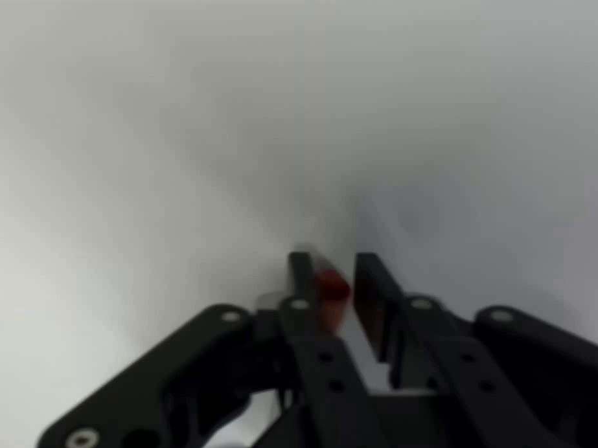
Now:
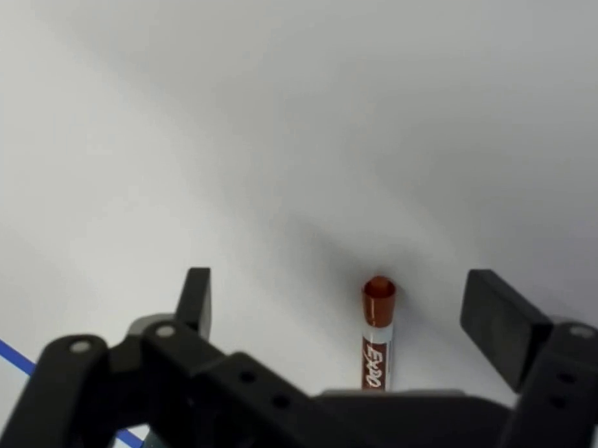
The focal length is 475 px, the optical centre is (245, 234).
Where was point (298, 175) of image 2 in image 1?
[337, 135]
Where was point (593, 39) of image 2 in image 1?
out of view
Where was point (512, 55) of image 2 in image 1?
out of view
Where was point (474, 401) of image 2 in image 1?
on the gripper
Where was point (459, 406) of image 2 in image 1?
on the gripper
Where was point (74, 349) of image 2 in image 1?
on the gripper
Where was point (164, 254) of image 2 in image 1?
[97, 247]
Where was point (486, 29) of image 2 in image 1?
out of view
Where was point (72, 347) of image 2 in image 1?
on the gripper
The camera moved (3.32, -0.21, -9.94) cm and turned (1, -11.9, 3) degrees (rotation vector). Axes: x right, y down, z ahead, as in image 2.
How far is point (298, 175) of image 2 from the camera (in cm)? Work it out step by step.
Match in image 1: (337, 135)
Lens distortion: small
Corrected for the turn = (337, 135) rotated by (-1, 11.9, -3) degrees = (439, 130)
Parallax in x = 439 − 298 = 141 px
Pixels from centre = 439 − 245 = 194 px
Depth = (focal length × move right − pixels from centre × move ahead) / parallax = (475 × 3.32 − 194 × (-9.94)) / 141 = (1577 − (-1928.36)) / 141 = 3505.36 / 141 = 24.9 cm
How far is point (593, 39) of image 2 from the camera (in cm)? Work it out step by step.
Match in image 1: out of view, so can't triangulate
Estimated depth ≈ 18.0 cm
